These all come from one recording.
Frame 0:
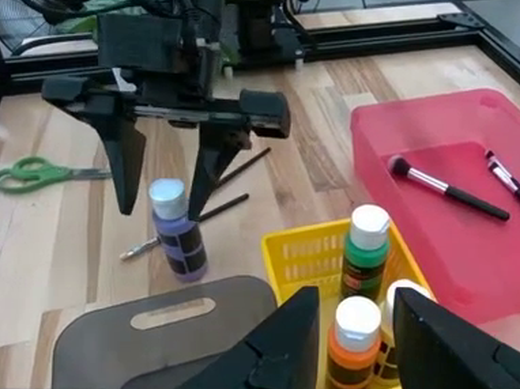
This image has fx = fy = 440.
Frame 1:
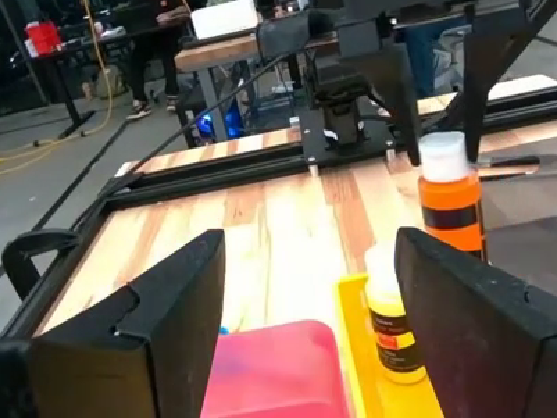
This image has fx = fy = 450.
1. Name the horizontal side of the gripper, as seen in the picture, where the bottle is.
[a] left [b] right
[b] right
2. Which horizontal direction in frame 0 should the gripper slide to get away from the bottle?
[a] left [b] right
[b] right
